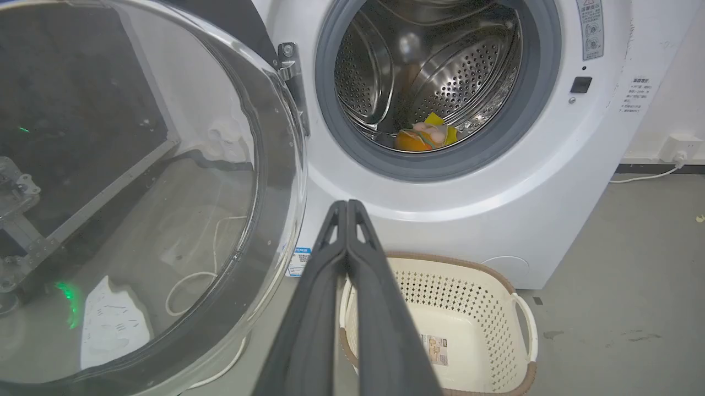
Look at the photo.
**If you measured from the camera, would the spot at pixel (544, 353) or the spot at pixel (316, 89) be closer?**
The spot at pixel (316, 89).

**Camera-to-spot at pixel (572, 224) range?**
48.1 centimetres.

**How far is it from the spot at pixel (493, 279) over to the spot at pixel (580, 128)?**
29.9 centimetres.

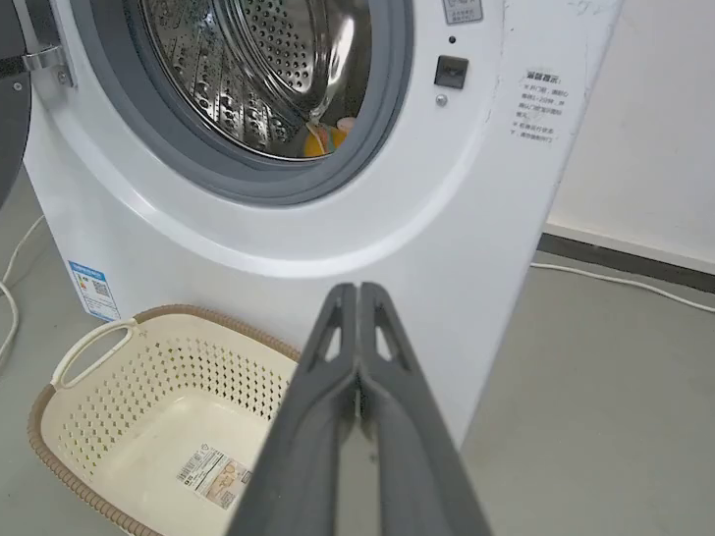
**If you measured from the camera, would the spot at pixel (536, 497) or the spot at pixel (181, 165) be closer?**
The spot at pixel (181, 165).

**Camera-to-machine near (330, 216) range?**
48.6 centimetres.

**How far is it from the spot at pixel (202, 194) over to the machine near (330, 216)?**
15.8 centimetres.

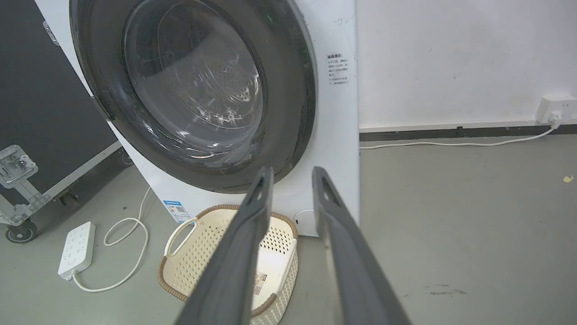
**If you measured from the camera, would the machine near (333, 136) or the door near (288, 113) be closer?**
The door.

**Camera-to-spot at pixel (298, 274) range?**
57.2 centimetres.

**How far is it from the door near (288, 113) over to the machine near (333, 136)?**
10.5 centimetres.

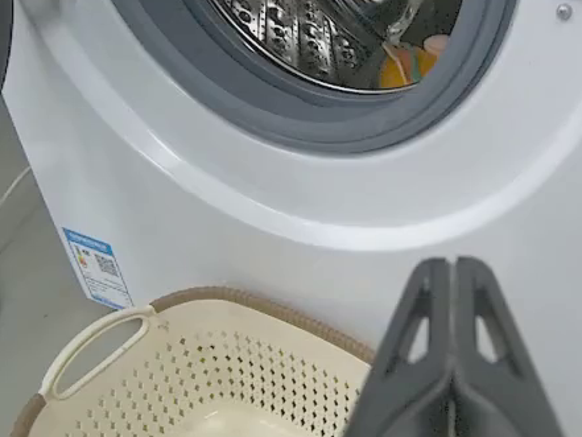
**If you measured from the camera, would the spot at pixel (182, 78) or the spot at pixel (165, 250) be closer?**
The spot at pixel (182, 78).

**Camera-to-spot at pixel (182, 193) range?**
61.9 centimetres.

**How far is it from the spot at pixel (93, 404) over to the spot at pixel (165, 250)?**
16.0 centimetres.

